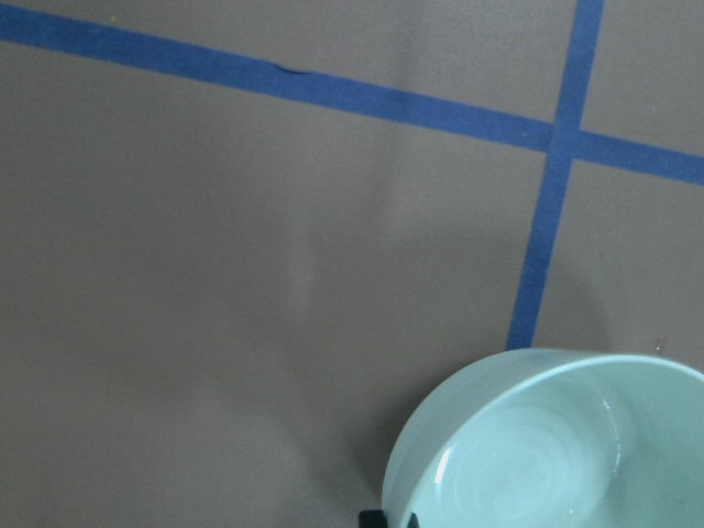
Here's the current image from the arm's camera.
Operator: Is it more than 0.1 m from the camera to the point at [464, 83]?
Robot: Yes
Operator: Range to the point at [158, 140]? (in m)
Robot: Around 0.16 m
Operator: Guess how far the point at [262, 510] is from the lens. (in m)
Robot: Around 0.18 m
Operator: Need depth of the point at [496, 66] from the camera. (in m)
Robot: Around 0.17 m
Operator: I want to know how far the point at [672, 505] is from the camera. (in m)
Robot: Around 0.17 m
Operator: More than 0.08 m between the camera and the point at [530, 158]?
Robot: Yes
Operator: What distance separates the point at [342, 479] from the camera? (in m)
Robot: Around 0.18 m
